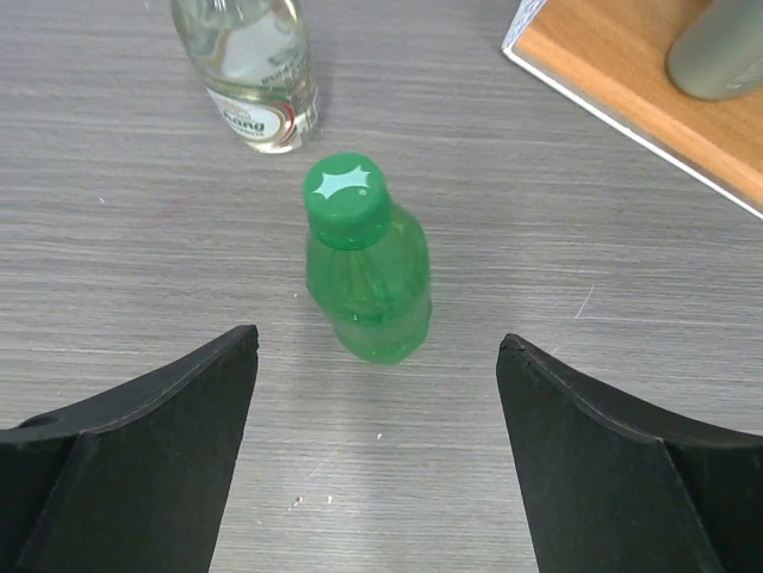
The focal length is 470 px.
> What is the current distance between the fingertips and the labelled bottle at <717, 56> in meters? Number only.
0.31
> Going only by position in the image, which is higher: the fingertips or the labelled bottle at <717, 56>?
the labelled bottle at <717, 56>
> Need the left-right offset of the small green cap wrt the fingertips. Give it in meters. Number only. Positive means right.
-0.01
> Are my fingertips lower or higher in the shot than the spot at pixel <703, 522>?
higher
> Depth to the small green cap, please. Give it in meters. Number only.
0.16
